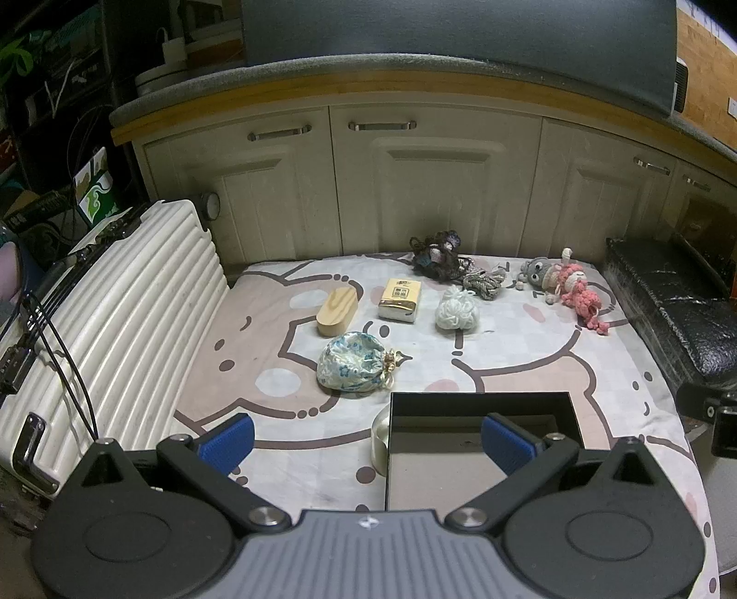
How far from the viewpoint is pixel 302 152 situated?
1.717 feet

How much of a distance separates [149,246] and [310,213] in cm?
30.6

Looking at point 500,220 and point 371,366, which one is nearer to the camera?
point 371,366

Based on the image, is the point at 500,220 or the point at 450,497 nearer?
the point at 450,497

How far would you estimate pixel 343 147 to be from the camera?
525 millimetres

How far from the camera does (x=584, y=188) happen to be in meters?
0.443

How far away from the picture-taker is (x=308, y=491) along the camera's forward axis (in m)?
0.338

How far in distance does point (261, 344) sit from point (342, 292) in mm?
157

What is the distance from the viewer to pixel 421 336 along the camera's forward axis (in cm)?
48.2

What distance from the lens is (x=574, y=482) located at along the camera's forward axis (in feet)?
0.262

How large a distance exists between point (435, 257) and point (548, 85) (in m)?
0.344

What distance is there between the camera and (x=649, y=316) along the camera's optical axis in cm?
42.8

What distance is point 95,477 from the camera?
0.067m

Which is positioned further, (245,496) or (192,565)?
(245,496)

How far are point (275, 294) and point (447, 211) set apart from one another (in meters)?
0.340

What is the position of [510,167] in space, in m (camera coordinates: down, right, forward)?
(-0.267, 0.225, 0.469)

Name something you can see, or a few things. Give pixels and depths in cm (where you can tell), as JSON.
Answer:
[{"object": "blue-white brocade pouch", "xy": [353, 362]}, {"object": "white ribbed suitcase", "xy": [115, 322], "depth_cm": 33.0}, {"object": "wooden block", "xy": [337, 311], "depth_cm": 53.0}, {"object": "white knotted cord", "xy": [456, 308]}, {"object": "pink crochet doll", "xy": [581, 291], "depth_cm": 47.4}, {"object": "small gold-and-white box", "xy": [400, 299], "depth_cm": 52.5}]

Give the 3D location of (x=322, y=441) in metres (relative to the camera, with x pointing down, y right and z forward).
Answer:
(0.123, -0.054, 0.381)
